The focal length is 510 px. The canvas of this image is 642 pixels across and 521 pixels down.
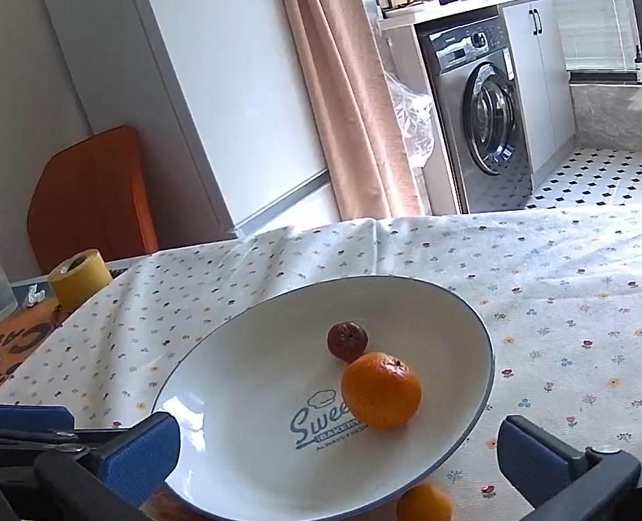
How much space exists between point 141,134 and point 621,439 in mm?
1185

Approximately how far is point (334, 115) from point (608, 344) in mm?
1069

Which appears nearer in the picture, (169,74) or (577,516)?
(577,516)

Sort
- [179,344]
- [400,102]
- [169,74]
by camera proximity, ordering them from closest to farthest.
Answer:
[179,344], [169,74], [400,102]

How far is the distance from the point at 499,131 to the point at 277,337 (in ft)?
5.72

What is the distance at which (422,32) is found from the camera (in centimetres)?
149.7

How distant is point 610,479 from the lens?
7.1 centimetres

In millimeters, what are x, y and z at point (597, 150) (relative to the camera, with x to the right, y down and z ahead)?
(1460, -609, 2392)

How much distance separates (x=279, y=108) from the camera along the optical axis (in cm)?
117.5

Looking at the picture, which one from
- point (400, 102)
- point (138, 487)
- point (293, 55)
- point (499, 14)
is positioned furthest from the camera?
point (499, 14)

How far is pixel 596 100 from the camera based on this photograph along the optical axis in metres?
2.33

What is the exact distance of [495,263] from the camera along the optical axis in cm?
39.9

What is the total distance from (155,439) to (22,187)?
4.626 ft

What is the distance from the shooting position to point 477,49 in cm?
171.0

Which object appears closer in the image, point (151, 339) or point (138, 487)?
point (138, 487)

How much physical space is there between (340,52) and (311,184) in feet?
1.13

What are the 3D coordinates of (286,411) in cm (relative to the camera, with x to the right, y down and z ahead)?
(-2.2, 9.4, 31.1)

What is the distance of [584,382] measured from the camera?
0.26 meters

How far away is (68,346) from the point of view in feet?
1.61

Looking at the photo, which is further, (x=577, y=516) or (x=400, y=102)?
(x=400, y=102)

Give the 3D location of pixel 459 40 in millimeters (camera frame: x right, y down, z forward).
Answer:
(474, -776, 1622)

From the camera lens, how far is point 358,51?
4.051ft

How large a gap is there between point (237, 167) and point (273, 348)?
81.6 centimetres
